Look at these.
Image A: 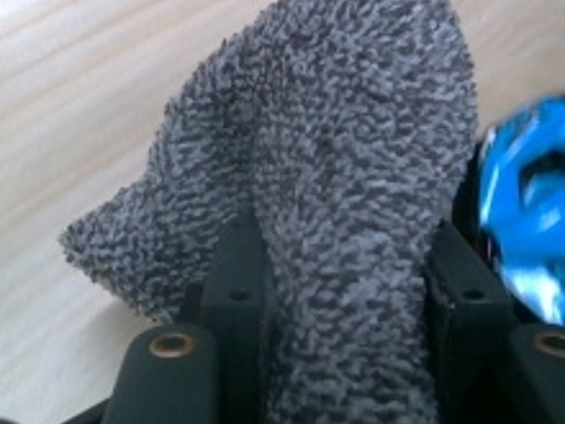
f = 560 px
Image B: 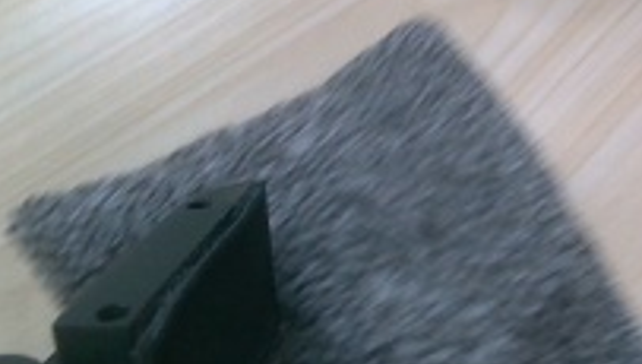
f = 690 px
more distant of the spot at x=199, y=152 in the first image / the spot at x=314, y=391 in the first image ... spot at x=199, y=152 in the first image
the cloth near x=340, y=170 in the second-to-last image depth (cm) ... 8.2
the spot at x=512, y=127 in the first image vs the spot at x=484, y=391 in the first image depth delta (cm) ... 7.1
